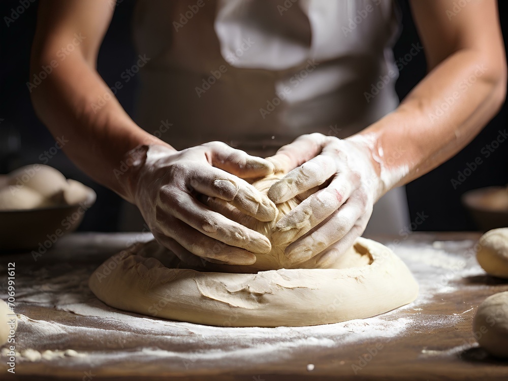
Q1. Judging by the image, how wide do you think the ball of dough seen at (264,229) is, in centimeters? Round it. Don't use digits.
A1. Thirteen centimetres.

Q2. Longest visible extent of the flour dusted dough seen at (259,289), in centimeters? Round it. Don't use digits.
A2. Thirty-one centimetres.

